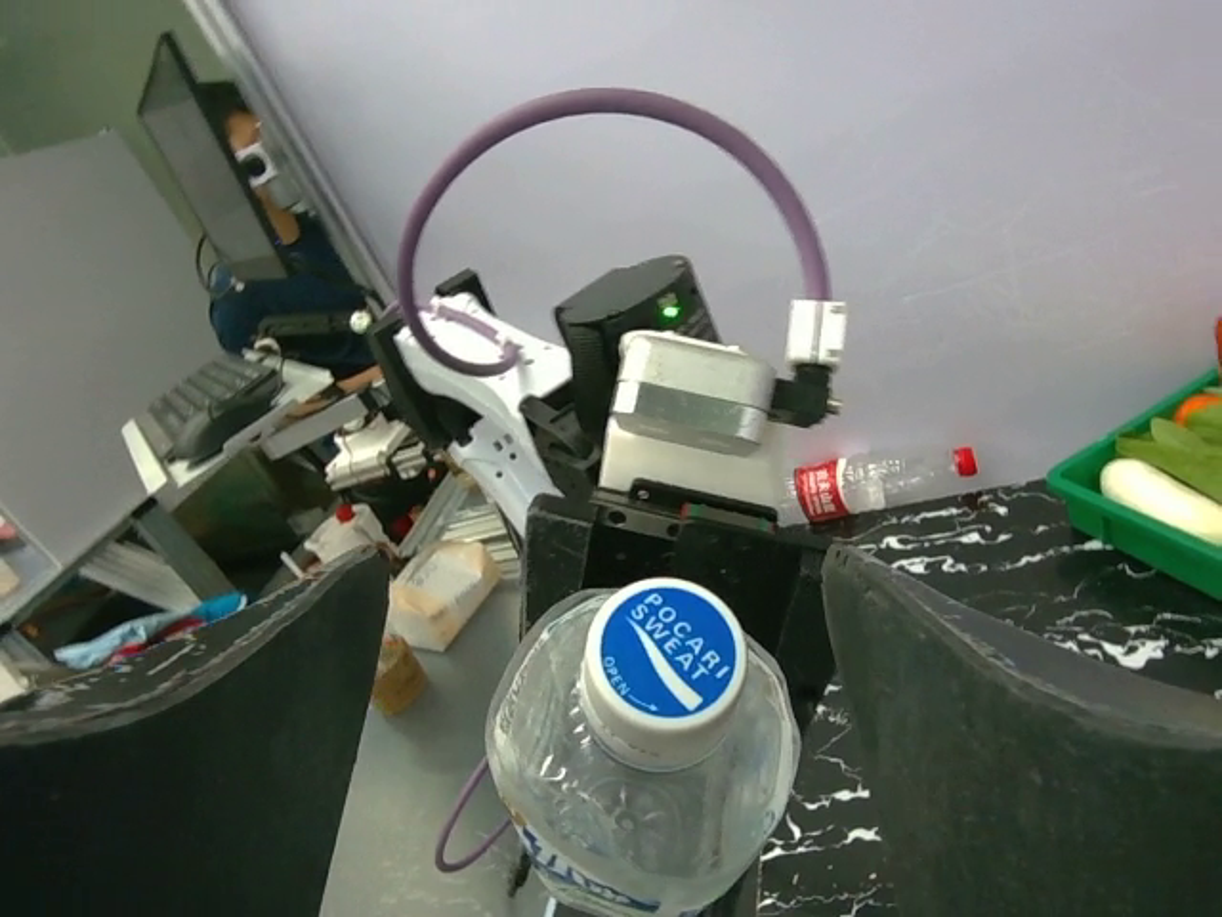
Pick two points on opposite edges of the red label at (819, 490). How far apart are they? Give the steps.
True span ≈ 6.4 cm
Endpoints: (814, 464), (825, 520)
Span in the image = √((825 - 814)² + (520 - 464)²) = 57 px
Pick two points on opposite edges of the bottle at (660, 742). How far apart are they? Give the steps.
True span ≈ 6.6 cm
Endpoints: (511, 813), (784, 685)
Span in the image = √((784 - 511)² + (813 - 685)²) = 302 px
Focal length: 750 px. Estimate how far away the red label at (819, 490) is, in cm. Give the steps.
Depth = focal length × true span / span in the image = 750 × 6.4 / 57 = 84.2 cm
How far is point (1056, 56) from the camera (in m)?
0.606
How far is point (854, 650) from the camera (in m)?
0.131
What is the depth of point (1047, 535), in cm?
70.1
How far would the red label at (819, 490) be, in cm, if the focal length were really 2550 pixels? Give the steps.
Depth = focal length × true span / span in the image = 2550 × 6.4 / 57 = 286.3 cm
